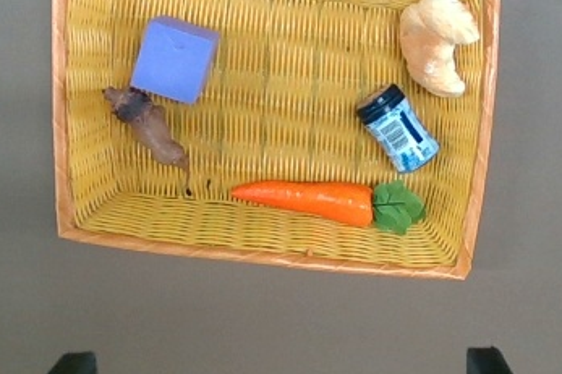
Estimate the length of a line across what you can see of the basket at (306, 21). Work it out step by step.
Actual span ≈ 39.5 cm
Edge pixels: (55, 85), (490, 129)
Span in the image = √((490 − 55)² + (129 − 85)²) = 437 px
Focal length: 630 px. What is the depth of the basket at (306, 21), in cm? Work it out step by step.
Depth = focal length × actual span ÷ span in the image = 630 × 39.5 ÷ 437 = 56.9 cm
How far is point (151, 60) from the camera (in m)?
0.558
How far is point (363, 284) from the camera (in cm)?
66.2
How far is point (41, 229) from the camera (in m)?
0.653
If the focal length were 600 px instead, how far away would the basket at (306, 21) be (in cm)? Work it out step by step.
Depth = focal length × actual span ÷ span in the image = 600 × 39.5 ÷ 437 = 54.2 cm
